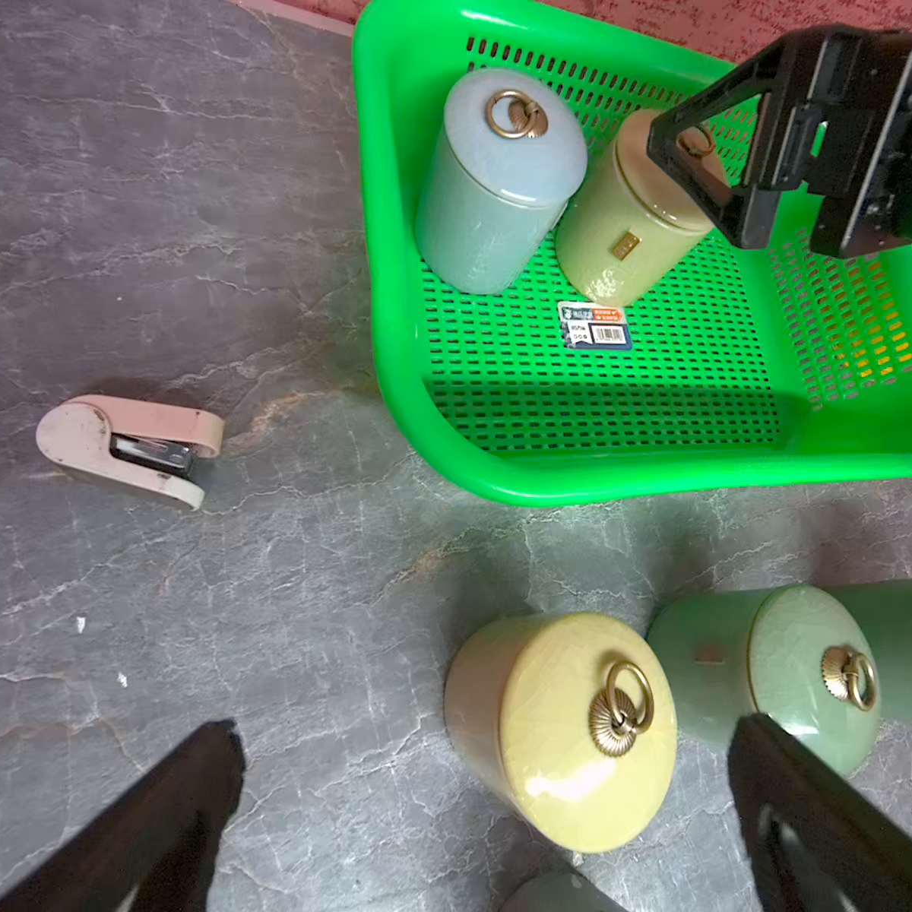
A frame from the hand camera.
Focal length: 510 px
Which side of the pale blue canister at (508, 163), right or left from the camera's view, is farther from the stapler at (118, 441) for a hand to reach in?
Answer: Right
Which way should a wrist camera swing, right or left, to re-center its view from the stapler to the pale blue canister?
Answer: Right
